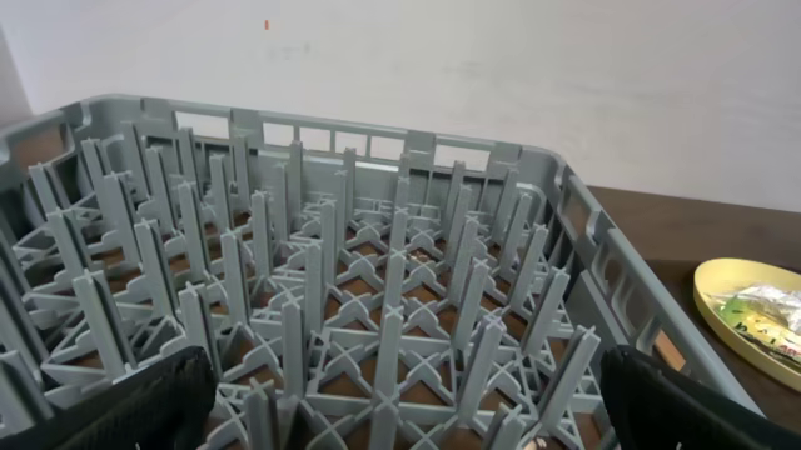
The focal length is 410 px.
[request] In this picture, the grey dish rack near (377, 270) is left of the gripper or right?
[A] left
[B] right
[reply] [A] left
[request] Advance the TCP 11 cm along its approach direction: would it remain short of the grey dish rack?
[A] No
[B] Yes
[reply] [B] Yes
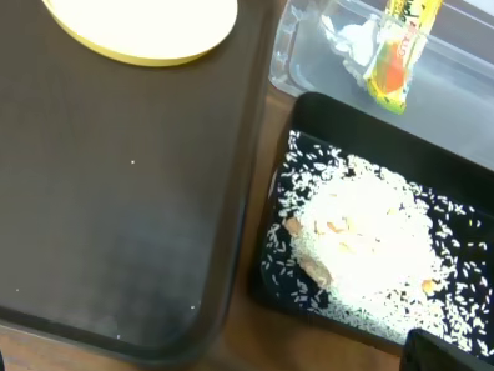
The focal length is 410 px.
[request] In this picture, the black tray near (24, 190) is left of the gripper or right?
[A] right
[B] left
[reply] [B] left
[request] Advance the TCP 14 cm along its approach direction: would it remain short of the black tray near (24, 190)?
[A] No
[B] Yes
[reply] [B] Yes
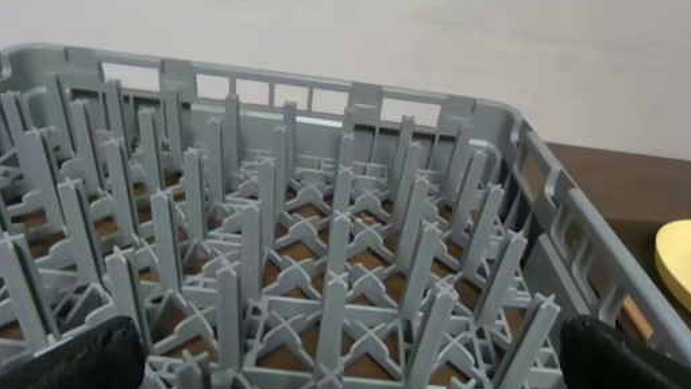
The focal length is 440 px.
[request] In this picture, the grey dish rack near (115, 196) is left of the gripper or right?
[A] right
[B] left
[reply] [B] left
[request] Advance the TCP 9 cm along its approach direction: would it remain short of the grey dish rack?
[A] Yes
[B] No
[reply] [A] Yes
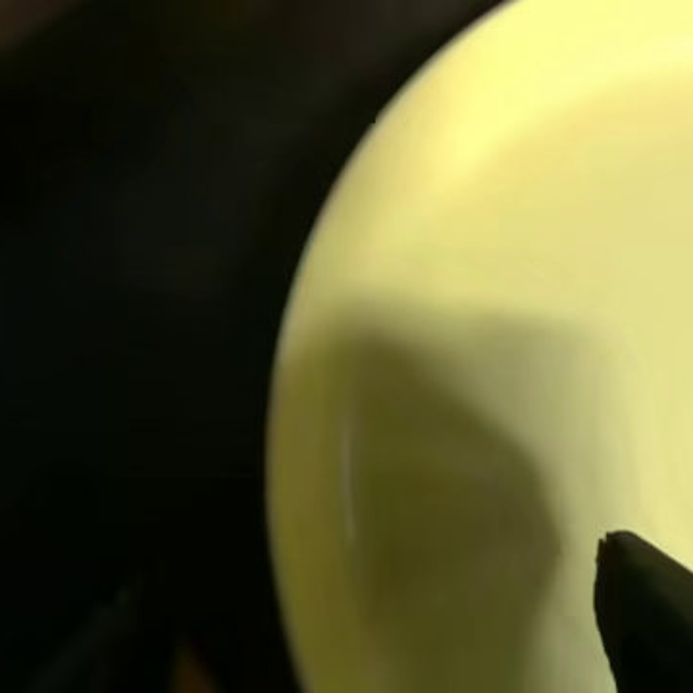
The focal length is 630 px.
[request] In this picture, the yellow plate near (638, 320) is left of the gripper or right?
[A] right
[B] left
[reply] [A] right
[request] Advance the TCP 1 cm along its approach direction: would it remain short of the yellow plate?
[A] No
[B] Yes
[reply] [B] Yes
